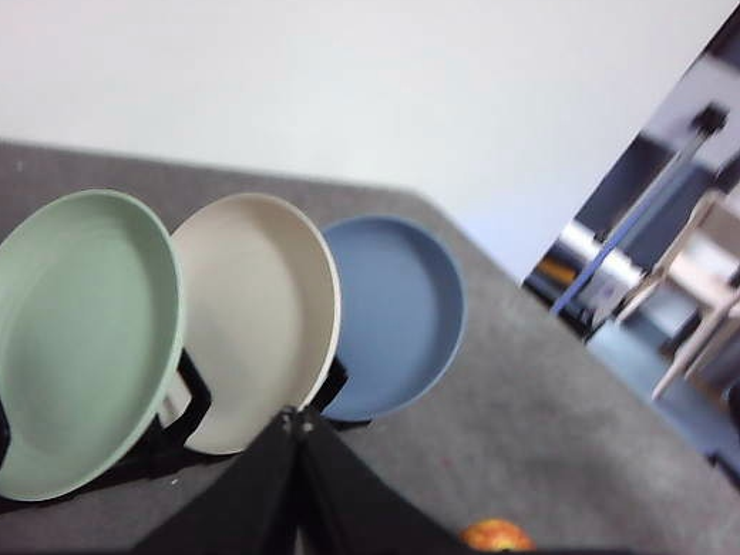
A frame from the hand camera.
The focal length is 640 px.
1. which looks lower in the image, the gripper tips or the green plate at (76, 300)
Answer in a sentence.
In the image, the gripper tips appear lower than the green plate at (76, 300).
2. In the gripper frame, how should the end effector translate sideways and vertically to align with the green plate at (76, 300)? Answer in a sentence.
Move 15.1cm left and 8.5cm down.
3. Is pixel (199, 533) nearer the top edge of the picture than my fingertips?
No.
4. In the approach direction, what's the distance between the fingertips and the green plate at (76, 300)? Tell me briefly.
29.9cm.
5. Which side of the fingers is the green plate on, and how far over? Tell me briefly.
Probably 15.1cm left.
